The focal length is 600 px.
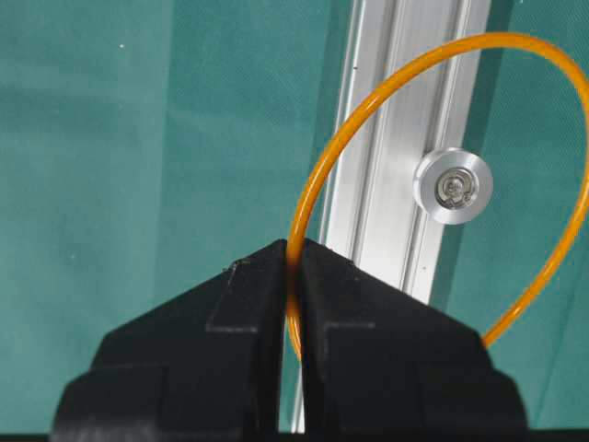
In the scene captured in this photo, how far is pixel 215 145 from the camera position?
316 mm

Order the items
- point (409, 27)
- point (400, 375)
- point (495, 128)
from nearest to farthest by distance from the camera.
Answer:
1. point (400, 375)
2. point (409, 27)
3. point (495, 128)

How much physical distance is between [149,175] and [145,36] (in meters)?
0.07

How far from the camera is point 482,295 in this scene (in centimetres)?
35.5

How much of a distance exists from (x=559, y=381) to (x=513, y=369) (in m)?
0.03

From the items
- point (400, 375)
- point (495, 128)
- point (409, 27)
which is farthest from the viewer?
point (495, 128)

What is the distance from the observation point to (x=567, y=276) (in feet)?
1.17

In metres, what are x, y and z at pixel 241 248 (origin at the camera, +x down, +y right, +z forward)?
(0.010, -0.027, 0.334)

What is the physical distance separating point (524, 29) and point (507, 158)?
68 mm

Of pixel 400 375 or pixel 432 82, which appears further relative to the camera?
pixel 432 82

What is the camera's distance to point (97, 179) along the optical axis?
31.7 cm

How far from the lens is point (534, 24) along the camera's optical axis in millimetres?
304

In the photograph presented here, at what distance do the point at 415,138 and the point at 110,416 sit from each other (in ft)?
0.82

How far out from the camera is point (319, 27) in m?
0.30

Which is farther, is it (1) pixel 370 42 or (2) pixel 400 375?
(1) pixel 370 42

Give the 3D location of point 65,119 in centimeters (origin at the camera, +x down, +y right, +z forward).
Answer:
(-5.7, -11.5, 30.6)

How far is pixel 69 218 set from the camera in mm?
322

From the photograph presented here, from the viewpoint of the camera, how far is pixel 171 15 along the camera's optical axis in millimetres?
294

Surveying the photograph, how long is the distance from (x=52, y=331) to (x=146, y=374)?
0.974 ft

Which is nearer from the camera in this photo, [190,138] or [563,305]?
[190,138]

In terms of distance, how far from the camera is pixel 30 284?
13.08 inches

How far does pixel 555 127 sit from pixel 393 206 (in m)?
0.10

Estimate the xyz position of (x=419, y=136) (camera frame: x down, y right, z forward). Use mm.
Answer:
(-46, 63, 293)
